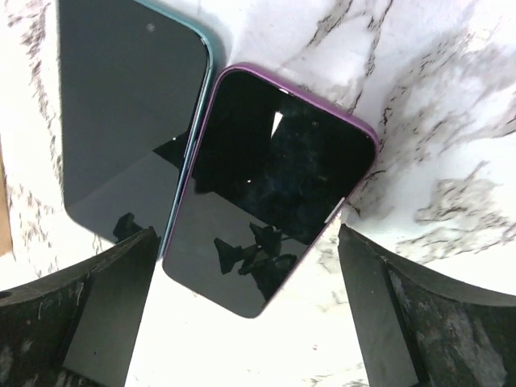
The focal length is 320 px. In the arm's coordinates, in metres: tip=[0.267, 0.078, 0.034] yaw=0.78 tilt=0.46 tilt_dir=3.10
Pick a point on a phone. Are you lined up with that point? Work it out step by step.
Phone: pixel (274, 194)
Spot straight below the gripper: (256, 221)
Error right in the image ≈ 0.010 m
Error up in the image ≈ 0.018 m
Image right, in the arm's axes = (cos(yaw), sin(yaw)) = (cos(0.78), sin(0.78)) = (0.711, 0.703)
Image up, in the arm's axes = (-sin(yaw), cos(yaw)) = (-0.703, 0.711)
Move = error right × image right + error up × image up = 0.010 × (0.711, 0.703) + 0.018 × (-0.703, 0.711) = (-0.006, 0.020) m
New position = tip + move = (0.267, 0.078) + (-0.006, 0.020) = (0.261, 0.098) m
Distance to move = √((-0.006)² + 0.020²) = 0.021 m
Lined up (within 0.02 m)? 0.021 ≥ 0.02, so no
